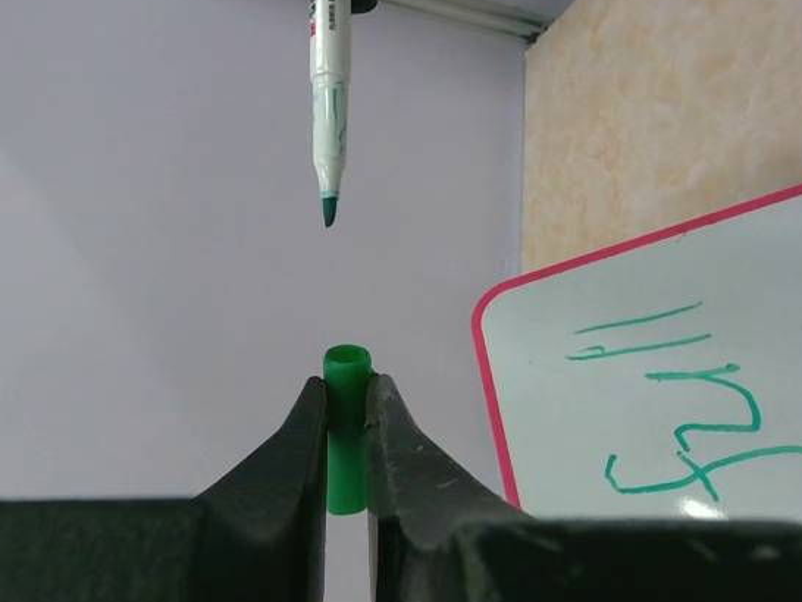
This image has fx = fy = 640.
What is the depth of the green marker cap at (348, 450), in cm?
15.1
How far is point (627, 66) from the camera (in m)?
0.640
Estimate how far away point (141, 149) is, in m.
0.733
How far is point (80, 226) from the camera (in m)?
0.699
